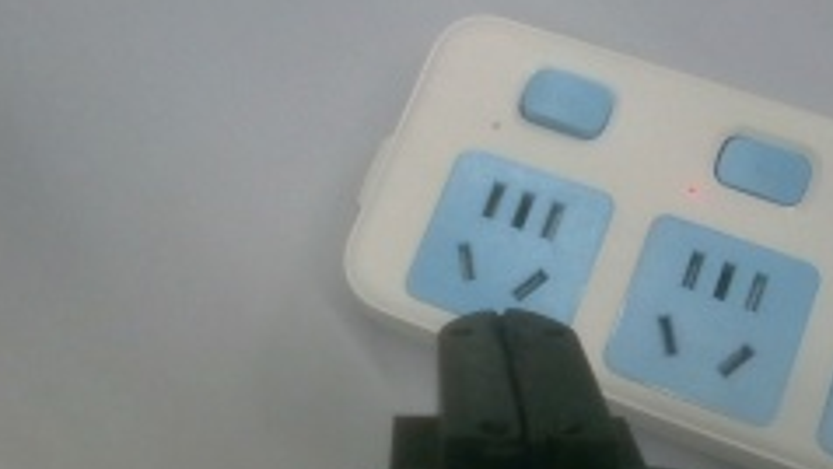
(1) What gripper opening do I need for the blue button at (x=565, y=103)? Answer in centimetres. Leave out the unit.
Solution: 1.8
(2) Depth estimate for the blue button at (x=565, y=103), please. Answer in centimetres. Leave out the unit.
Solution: 15.9
